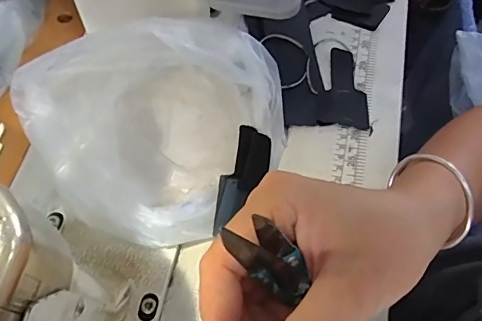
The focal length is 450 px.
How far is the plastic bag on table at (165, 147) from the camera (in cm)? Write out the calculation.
Opposite edges: (13, 107), (283, 107)
Physical size ≈ 20.1 cm
Apparent size = 283 − 13 = 270 px
Depth = focal length × physical size / apparent size = 450 × 20.1 / 270 = 33.5 cm
